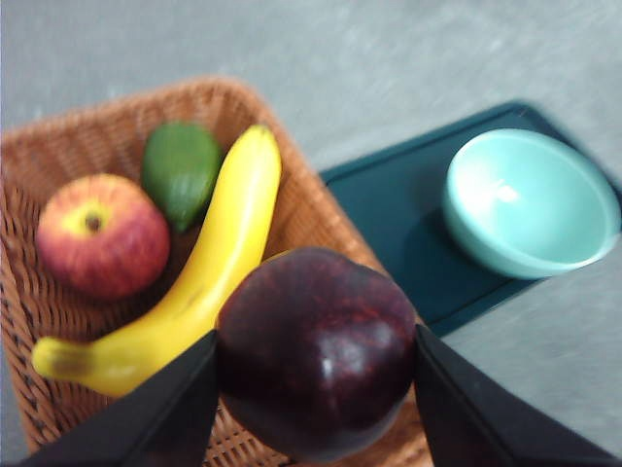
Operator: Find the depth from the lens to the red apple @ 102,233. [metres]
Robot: 0.241
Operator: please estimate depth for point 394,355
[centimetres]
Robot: 10.5
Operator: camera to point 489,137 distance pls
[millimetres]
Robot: 346
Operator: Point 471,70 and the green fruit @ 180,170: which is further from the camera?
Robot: point 471,70
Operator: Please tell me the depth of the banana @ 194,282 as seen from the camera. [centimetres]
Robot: 25.9
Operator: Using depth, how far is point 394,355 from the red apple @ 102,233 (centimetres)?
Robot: 19.5
